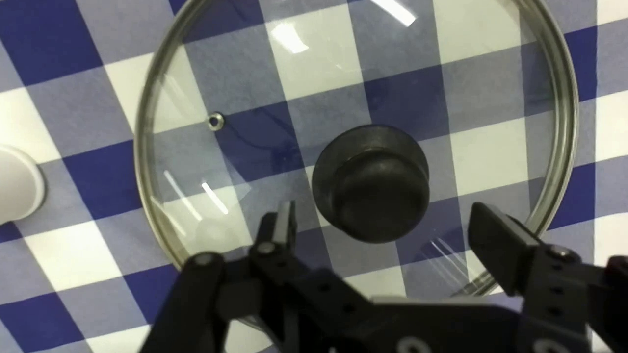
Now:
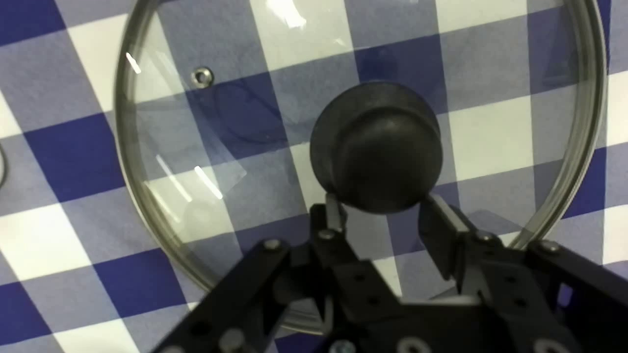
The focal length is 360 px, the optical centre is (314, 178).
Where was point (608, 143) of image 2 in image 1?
[597, 159]
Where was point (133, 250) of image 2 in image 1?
[161, 262]
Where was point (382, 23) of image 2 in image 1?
[389, 56]
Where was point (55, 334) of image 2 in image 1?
[87, 340]
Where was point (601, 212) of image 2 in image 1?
[592, 221]
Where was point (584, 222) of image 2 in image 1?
[575, 231]
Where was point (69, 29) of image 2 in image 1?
[106, 66]
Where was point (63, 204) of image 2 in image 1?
[96, 221]
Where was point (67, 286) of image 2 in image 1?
[100, 296]
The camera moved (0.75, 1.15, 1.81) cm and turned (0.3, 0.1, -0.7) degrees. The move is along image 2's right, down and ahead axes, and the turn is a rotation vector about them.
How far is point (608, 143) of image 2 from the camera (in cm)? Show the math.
Match in image 1: (597, 159)
Lens distortion: small
Without the rotation = (597, 159) rotated by (-0.3, -0.1, 0.7) degrees = (596, 164)
Parallax in y = 164 - 143 = 21 px
Pixels from centre = 164 - 178 = -14 px
Depth = (focal length × move down - pixels from centre × move ahead) / parallax = (360 × 1.15 - (-14) × 1.81) / 21 = (414 - (-25.34)) / 21 = 439.34 / 21 = 20.9 cm
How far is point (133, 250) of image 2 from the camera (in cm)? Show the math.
Match in image 1: (161, 262)
Lens distortion: small
Without the rotation = (161, 262) rotated by (-0.3, -0.1, 0.7) degrees = (159, 262)
Parallax in x = 159 - 133 = 26 px
Pixels from centre = 159 - 314 = -155 px
Depth = (focal length × move right - pixels from centre × move ahead) / parallax = (360 × 0.75 - (-155) × 1.81) / 26 = (270 - (-280.55)) / 26 = 550.55 / 26 = 21.2 cm
